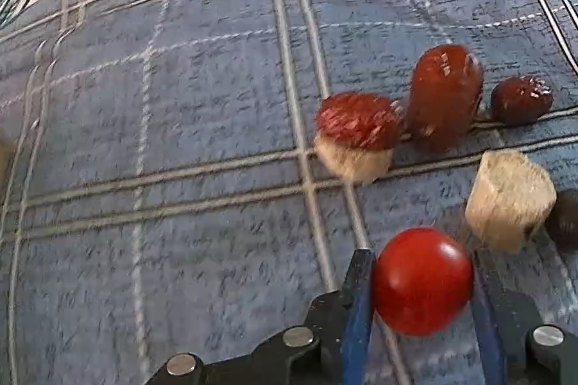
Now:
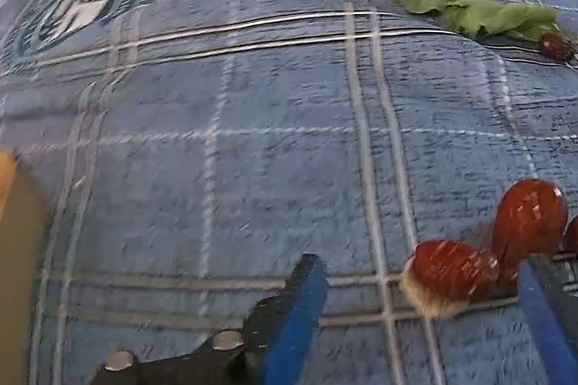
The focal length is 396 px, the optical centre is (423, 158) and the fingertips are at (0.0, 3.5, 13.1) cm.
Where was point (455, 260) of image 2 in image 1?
[356, 105]
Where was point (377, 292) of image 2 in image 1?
[297, 164]
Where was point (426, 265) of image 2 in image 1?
[329, 116]
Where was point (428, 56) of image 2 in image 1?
out of view
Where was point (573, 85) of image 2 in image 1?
out of view
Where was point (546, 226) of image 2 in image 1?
[458, 82]
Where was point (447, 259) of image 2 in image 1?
[347, 106]
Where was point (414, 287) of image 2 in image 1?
[327, 146]
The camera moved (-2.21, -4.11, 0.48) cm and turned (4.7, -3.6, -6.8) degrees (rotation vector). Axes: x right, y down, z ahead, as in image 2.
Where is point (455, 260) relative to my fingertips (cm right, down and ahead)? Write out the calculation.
In image 1: (356, 105)
Lens distortion: small
Without the rotation = (356, 105) rotated by (-4.7, 3.6, 6.8) degrees = (386, 132)
Shift in y = 132 - 260 = -128 px
Pixels from centre = 132 - 158 = -26 px
Depth = (focal length * move down - pixels from centre * move ahead) / shift = (396 * (-4.11) - (-26) * 0.48) / (-128) = (-1627.56 - (-12.48)) / (-128) = -1615.08 / (-128) = 12.6 cm
Right of the camera = (x - centre x) * depth / focal length = (455 - 423) * 12.6 / 396 = 1.0 cm
Down from the camera = (y - centre y) * depth / focal length = (260 - 158) * 12.6 / 396 = 3.2 cm
From the fingertips = (right, down, depth) - fingertips = (1.0, 3.2, 12.6) - (0.0, 3.5, 13.1) = (1.0, -0.3, -0.5) cm
Between the fingers? yes
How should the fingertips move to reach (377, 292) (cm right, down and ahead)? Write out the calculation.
In image 1: (297, 164)
Lens distortion: small
Without the rotation = (297, 164) rotated by (-4.7, 3.6, 6.8) degrees = (322, 183)
Shift in y = 183 - 292 = -109 px
Pixels from centre = 183 - 158 = 25 px
Depth = (focal length * move down - pixels from centre * move ahead) / shift = (396 * (-4.11) - 25 * 0.48) / (-109) = (-1627.56 - 12) / (-109) = -1639.56 / (-109) = 15.0 cm
Right of the camera: about -1.8 cm
Down from the camera: about 5.3 cm
From the fingertips = (right, down, depth) - fingertips = (-1.8, 5.3, 15.0) - (0.0, 3.5, 13.1) = (-1.8, 1.8, 1.9) cm
Between the fingers? no
